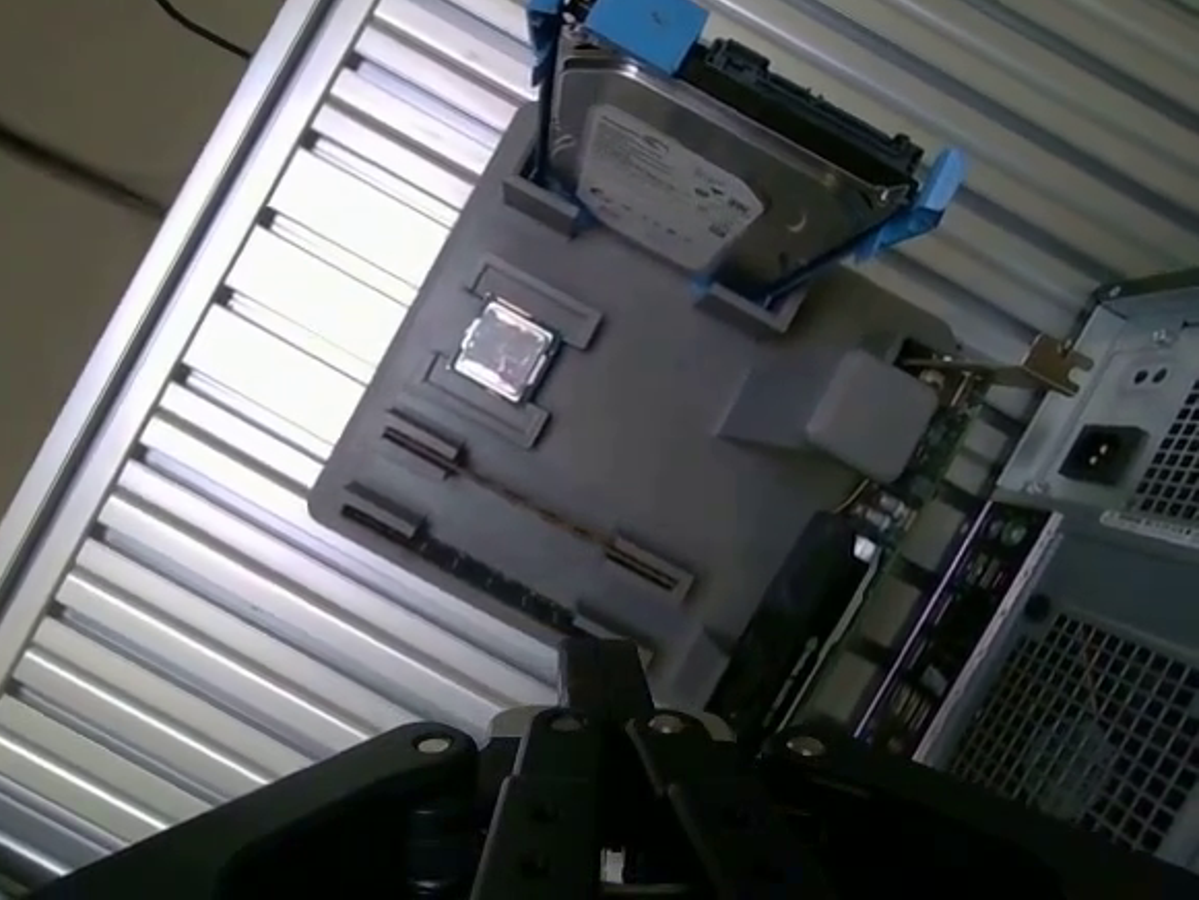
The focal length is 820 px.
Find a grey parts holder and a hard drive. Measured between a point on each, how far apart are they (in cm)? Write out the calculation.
Grey parts holder: at (673, 457), depth ≈ 35.2 cm
Hard drive: at (684, 170), depth ≈ 24.6 cm
Offset in the image plane ≈ 9.3 cm
Depth offset = 35.2 − 24.6 = 10.6 cm
Total distance = √(offset in the image plane² + depth offset²) = √(9.3² + 10.6²) = 14.1 cm
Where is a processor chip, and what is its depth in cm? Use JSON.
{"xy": [504, 354], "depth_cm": 33.9}
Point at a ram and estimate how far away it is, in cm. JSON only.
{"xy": [463, 564], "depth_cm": 34.4}
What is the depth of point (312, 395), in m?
0.358
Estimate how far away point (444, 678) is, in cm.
35.9
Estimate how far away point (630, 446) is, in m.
0.351
